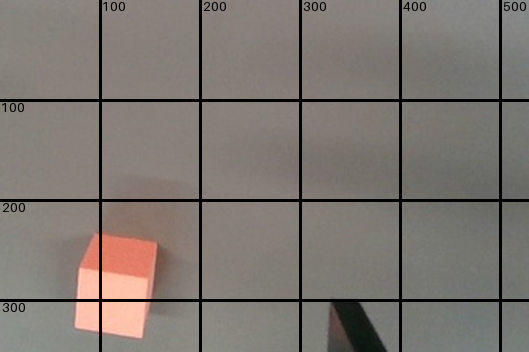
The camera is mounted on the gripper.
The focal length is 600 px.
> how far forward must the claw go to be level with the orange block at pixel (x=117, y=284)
Approximately 33.6 cm
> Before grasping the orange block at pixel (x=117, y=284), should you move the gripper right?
No
